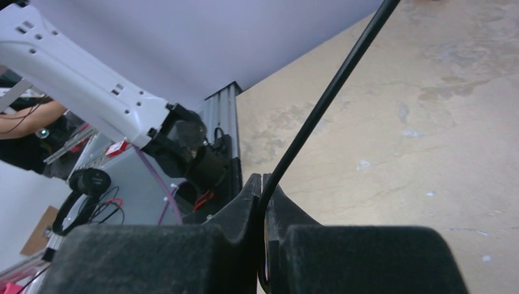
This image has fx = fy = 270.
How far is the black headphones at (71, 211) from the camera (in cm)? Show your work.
True size ≈ 18.8 cm
Endpoints: (57, 235), (97, 169)
Size in the image = √((97 − 57)² + (235 − 169)²) = 77 px
Depth = focal length × true size ÷ size in the image = 270 × 18.8 ÷ 77 = 65.9 cm
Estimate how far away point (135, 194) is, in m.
0.588
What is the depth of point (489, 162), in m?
0.264
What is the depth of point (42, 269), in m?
0.599
